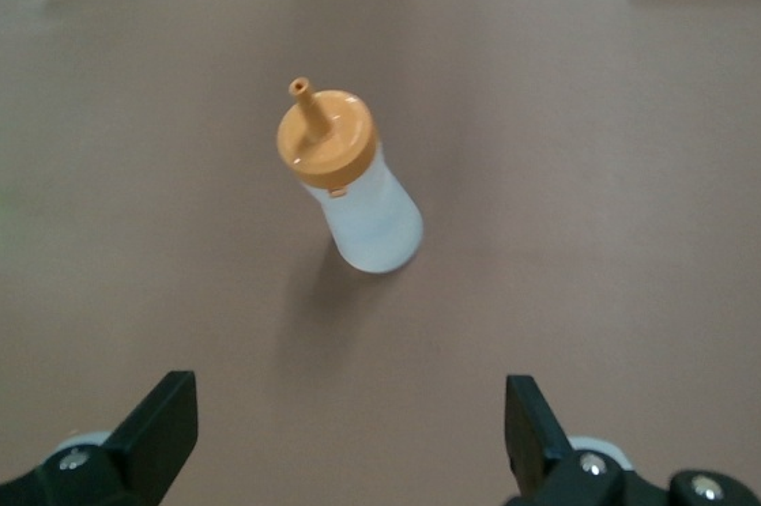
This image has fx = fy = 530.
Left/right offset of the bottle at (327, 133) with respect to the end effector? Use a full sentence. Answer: Measured sideways from the fingers, the position of the bottle is 2.1 cm left.
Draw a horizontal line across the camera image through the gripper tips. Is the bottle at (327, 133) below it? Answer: No.
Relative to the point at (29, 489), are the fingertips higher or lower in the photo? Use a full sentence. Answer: In the photo, the fingertips appear higher than the point at (29, 489).
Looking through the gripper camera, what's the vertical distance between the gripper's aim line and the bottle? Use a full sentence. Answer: Seen from the wrist camera, the bottle sits off the gripper axis vertically, at 7.8 cm up.
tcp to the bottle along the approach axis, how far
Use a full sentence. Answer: In the gripper's forward direction, the gap from the tips to the bottle measures 12.3 cm.
